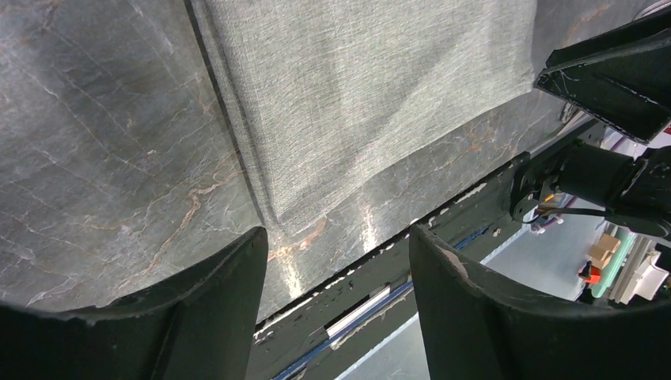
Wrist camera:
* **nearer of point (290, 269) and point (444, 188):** Point (290, 269).
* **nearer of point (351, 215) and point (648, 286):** Point (351, 215).
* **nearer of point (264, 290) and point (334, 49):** Point (334, 49).
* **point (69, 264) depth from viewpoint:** 151 mm.
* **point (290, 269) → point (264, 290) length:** 21 mm.
